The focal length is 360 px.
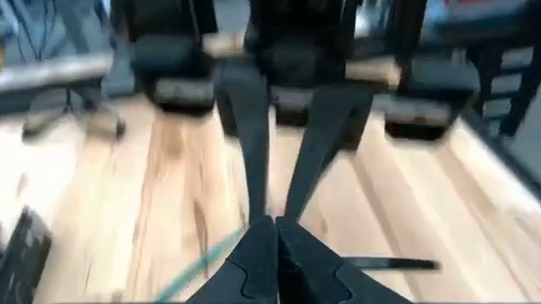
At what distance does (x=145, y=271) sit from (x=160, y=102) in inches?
6.14

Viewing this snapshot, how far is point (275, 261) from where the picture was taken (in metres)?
0.074

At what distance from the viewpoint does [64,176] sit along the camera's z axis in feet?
1.327

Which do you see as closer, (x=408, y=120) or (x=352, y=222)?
(x=408, y=120)

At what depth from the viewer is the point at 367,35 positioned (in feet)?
1.838

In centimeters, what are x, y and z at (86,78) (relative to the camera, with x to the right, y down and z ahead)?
(-31.6, -12.6, 59.1)

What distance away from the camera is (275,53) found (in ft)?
0.654

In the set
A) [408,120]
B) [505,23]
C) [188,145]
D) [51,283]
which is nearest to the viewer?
[408,120]

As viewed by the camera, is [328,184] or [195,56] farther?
[328,184]

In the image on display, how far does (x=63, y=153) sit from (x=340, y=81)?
393mm

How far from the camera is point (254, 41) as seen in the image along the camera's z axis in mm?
203

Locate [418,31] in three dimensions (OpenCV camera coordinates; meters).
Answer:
(0.203, -0.166, 0.514)

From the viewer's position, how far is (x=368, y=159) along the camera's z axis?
389 millimetres

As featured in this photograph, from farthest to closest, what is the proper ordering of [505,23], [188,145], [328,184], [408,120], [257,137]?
[505,23], [188,145], [328,184], [408,120], [257,137]

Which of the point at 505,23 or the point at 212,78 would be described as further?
the point at 505,23

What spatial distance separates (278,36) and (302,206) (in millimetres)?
96

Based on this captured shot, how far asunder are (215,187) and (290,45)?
0.685 feet

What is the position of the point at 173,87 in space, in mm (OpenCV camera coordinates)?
(-58, -39, 211)

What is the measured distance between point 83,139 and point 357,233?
368 millimetres

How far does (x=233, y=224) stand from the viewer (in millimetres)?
330

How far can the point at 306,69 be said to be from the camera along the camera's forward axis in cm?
19.8

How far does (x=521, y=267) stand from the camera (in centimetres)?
27.8

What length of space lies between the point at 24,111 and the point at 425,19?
60.2 cm
